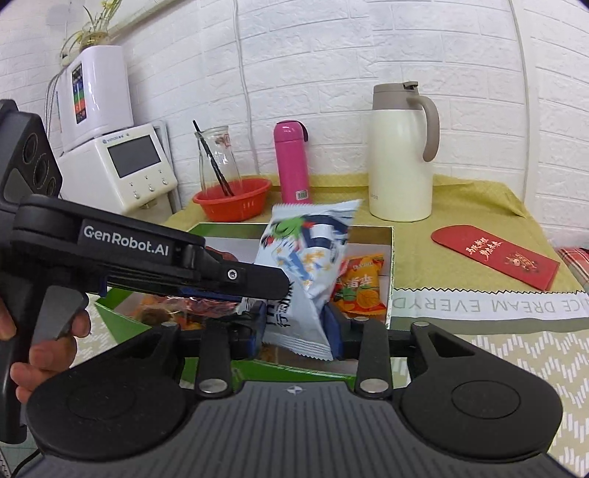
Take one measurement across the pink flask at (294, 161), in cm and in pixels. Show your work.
Physical size: about 6.5 cm
Edges: (277, 162), (307, 161)
Size in the image = sqrt((307 - 277)^2 + (162 - 161)^2) = 30 px
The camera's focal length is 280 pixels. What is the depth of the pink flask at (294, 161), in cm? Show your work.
Depth = focal length * physical size / size in the image = 280 * 6.5 / 30 = 60.7 cm
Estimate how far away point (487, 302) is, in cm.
25.5
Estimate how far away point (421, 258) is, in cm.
37.0
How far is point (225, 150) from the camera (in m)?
0.577
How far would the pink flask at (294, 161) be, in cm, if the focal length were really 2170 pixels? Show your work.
Depth = focal length * physical size / size in the image = 2170 * 6.5 / 30 = 470.2 cm
